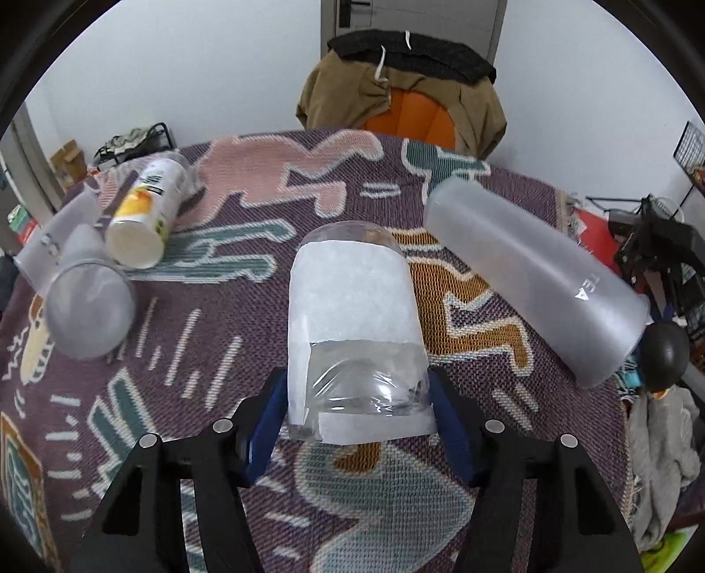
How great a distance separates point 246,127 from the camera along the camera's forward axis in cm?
126.4

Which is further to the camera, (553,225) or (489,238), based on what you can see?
(553,225)

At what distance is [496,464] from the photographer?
0.184 ft

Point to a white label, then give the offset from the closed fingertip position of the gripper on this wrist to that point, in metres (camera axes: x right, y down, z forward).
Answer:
[352, 318], offset (-0.003, -0.031, -0.029)

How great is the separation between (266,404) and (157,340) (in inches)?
5.70

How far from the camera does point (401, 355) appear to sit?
0.316 ft

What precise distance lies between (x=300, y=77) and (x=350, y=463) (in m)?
1.58

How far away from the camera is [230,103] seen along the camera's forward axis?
1.11m

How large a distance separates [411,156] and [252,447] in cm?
28.7

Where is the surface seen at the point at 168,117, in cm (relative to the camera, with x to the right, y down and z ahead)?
(-118.3, -116.7, 108.4)

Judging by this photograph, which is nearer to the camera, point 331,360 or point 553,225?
point 331,360

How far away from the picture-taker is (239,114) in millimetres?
1184

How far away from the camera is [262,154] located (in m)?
0.25

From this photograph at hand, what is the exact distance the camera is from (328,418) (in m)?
0.09

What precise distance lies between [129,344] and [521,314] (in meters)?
0.31

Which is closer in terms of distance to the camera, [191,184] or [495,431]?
[495,431]

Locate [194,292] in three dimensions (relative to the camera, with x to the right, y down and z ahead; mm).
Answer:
(-129, -9, 189)

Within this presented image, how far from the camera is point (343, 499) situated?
0.407ft
